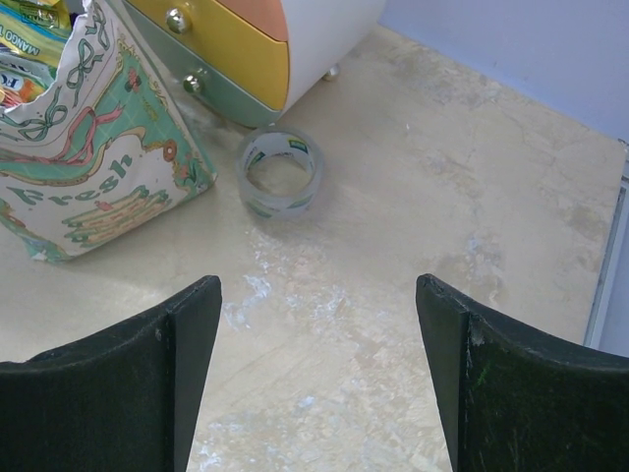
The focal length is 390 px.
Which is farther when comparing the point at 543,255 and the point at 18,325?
the point at 543,255

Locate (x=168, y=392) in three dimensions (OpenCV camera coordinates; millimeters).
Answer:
(-39, 39, 99)

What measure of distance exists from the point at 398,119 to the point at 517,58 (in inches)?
7.49

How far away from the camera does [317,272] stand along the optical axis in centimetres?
42.2

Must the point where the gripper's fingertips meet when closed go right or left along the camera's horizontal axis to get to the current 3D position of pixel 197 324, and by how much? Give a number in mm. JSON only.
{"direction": "left", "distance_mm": 38}

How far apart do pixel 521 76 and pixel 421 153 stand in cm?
20.3

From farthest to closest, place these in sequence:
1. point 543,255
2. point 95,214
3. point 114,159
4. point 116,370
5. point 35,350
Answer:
point 543,255, point 35,350, point 95,214, point 114,159, point 116,370

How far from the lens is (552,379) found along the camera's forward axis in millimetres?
62

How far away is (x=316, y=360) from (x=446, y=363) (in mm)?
291

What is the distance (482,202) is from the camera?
476 mm

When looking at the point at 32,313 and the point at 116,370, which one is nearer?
the point at 116,370

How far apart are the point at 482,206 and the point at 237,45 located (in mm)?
331

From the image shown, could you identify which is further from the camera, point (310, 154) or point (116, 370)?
point (310, 154)

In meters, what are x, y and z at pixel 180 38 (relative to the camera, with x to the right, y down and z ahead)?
(-0.140, -0.201, 0.379)

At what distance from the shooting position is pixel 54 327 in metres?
0.37

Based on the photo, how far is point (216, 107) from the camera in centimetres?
44.6

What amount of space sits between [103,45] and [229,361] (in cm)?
28.4

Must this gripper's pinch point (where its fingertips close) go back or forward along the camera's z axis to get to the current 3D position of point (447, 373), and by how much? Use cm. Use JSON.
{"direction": "back", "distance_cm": 3.5}

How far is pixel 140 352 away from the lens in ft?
0.27

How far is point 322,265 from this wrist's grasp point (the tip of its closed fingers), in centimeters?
27.6

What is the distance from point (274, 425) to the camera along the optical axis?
36.6 cm

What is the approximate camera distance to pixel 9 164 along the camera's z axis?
0.777 feet

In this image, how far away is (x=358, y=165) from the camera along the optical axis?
18.62 inches

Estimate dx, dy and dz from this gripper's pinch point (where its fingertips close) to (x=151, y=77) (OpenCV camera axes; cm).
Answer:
(-11.9, -13.3, 12.3)

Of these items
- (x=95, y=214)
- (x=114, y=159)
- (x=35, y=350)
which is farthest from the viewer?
(x=35, y=350)

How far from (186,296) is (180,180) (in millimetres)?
289

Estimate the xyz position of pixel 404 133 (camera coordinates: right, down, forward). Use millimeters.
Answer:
(108, -139, 498)
